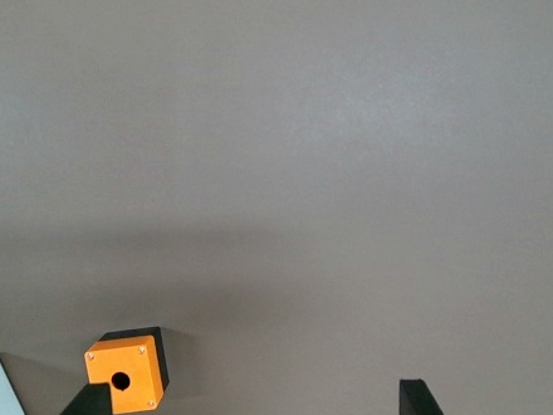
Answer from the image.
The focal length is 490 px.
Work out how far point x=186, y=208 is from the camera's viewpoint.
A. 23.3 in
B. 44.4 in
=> A.
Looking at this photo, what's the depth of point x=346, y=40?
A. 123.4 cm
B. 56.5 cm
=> B.
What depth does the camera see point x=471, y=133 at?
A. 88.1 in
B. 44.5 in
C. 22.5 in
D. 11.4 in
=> C.
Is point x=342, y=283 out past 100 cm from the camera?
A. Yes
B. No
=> B.
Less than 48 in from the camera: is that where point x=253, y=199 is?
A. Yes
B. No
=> A.
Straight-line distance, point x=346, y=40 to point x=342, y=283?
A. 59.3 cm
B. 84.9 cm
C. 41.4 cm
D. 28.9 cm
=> D.
